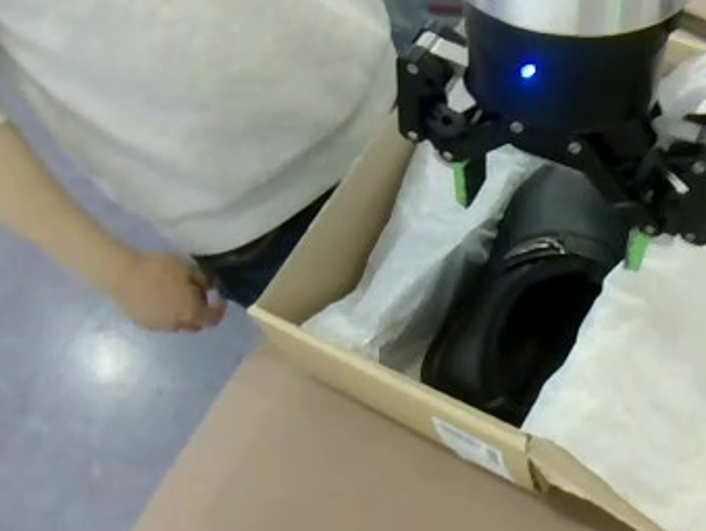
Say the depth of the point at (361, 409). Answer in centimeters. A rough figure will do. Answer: Roughly 58 cm from the viewpoint.
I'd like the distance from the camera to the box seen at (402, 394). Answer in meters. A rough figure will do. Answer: Its depth is about 0.45 m.
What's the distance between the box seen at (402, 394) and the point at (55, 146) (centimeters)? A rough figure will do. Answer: Roughly 229 cm.
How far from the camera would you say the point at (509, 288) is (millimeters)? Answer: 483 mm, roughly.
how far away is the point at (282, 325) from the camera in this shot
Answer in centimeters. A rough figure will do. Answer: Maybe 49 cm.
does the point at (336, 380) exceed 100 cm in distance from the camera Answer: no
